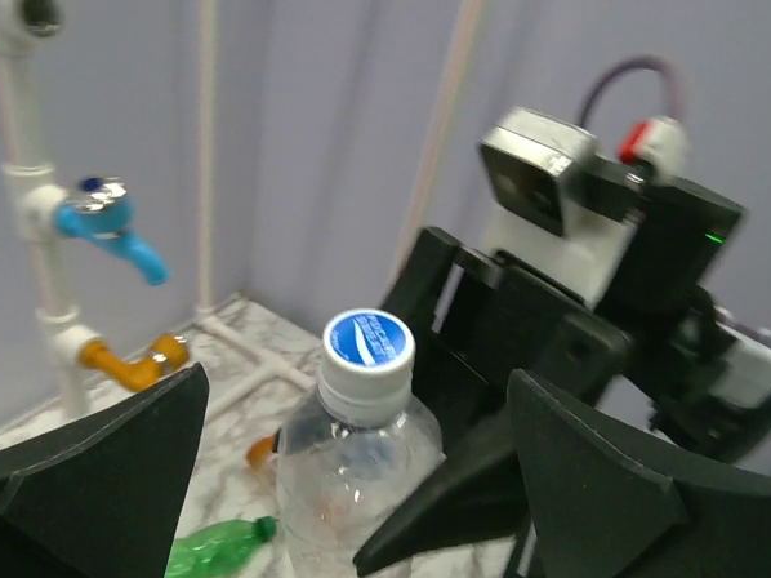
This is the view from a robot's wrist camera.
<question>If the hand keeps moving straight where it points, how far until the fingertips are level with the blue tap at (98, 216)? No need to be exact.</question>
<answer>20 cm</answer>
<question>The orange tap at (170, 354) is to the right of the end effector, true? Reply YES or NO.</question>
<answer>NO</answer>
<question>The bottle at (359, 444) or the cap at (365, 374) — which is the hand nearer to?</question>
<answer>the cap</answer>
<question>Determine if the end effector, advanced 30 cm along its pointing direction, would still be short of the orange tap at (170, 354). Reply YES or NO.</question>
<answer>NO</answer>
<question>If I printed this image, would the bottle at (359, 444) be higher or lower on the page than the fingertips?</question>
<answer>lower</answer>
